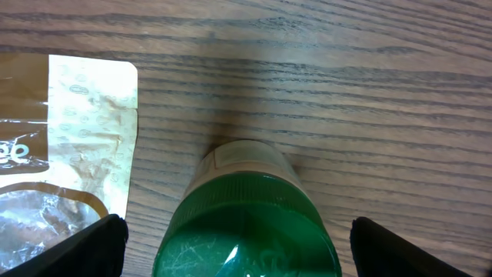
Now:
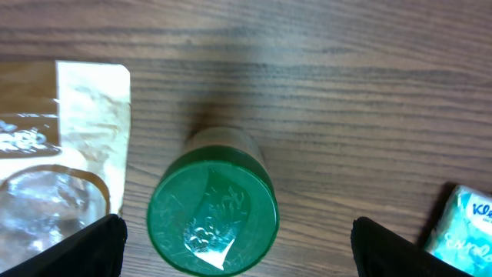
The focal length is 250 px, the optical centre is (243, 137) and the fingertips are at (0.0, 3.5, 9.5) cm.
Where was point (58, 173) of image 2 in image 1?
[45, 193]
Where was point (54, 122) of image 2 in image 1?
[41, 130]
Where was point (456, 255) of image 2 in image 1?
out of view
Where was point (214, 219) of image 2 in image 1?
out of view
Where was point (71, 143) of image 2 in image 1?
[62, 156]
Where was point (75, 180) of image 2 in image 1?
[66, 201]
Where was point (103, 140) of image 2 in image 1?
[102, 153]
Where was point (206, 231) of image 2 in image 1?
out of view
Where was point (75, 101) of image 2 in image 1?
[69, 105]
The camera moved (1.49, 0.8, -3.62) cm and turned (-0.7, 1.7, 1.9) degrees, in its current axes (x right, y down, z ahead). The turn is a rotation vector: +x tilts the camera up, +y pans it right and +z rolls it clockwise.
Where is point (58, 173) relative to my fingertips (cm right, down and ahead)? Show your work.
In image 1: (45, 193)
Lens distortion: small
Corrected for the turn = (45, 193) rotated by (0.7, -1.7, -1.9) degrees = (35, 198)
Shift in y = 198 - 173 = 25 px
Pixels from centre = 198 - 137 = 61 px
Depth = (focal length · move down - pixels from centre · move ahead) / shift = (250 · 0.8 - 61 · (-3.62)) / 25 = (200 - (-220.82)) / 25 = 420.82 / 25 = 16.8 cm
Right of the camera ≈ -12.6 cm
Down from the camera ≈ 2.4 cm
Offset = (right, down, depth) - fingertips = (-12.6, 2.4, 16.8) - (0.0, 3.5, 9.5) = (-12.6, -1.1, 7.3) cm
Between the fingers? no
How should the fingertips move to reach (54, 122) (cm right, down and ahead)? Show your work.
In image 1: (41, 130)
Lens distortion: small
Corrected for the turn = (41, 130) rotated by (0.7, -1.7, -1.9) degrees = (28, 134)
Shift in x = 28 - 54 = -26 px
Pixels from centre = 28 - 243 = -215 px
Depth = (focal length · move right - pixels from centre · move ahead) / shift = (250 · 1.49 - (-215) · (-3.62)) / (-26) = (372.5 - 778.3) / (-26) = -405.8 / (-26) = 15.6 cm
Right of the camera ≈ -12.0 cm
Down from the camera ≈ -0.9 cm
Offset = (right, down, depth) - fingertips = (-12.0, -0.9, 15.6) - (0.0, 3.5, 9.5) = (-12.0, -4.4, 6.1) cm
Between the fingers? no
